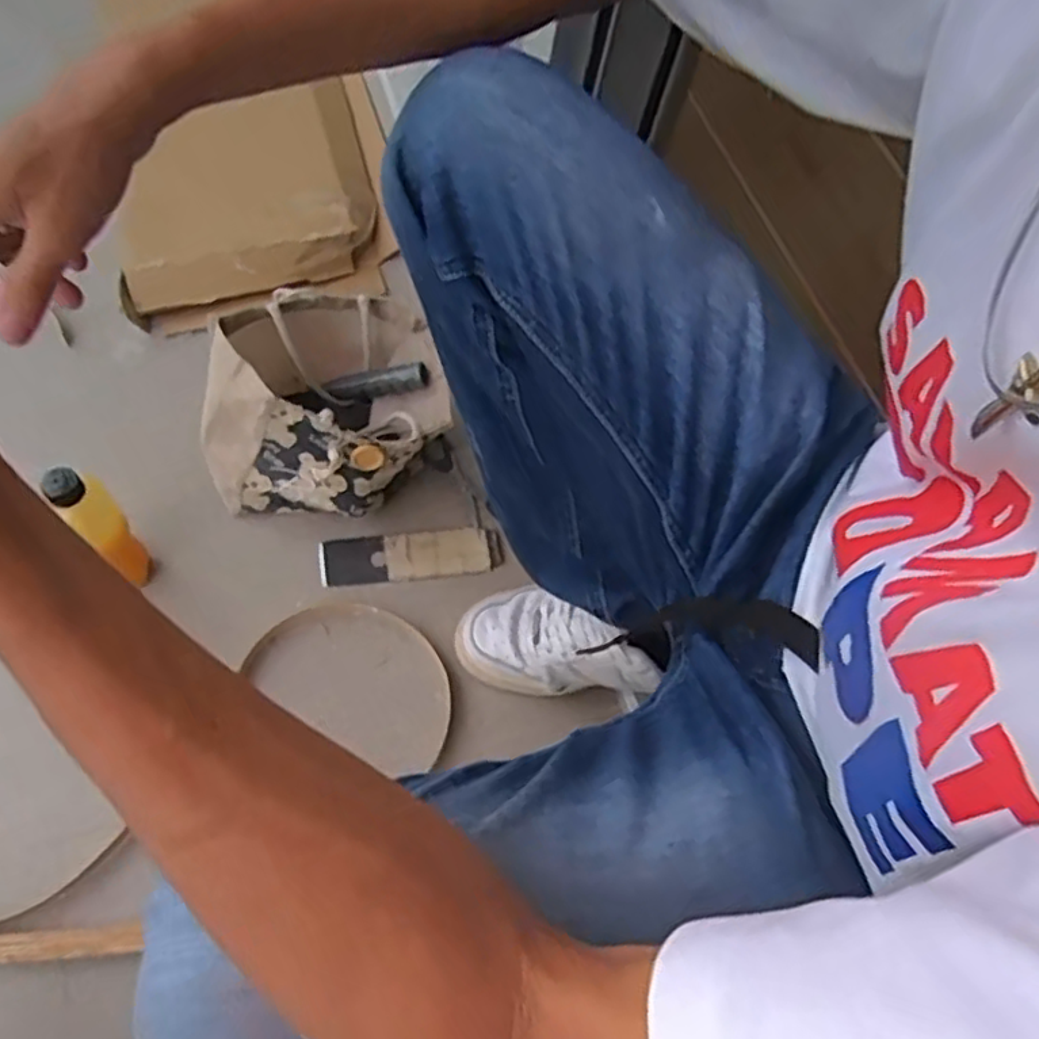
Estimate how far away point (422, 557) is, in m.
0.772
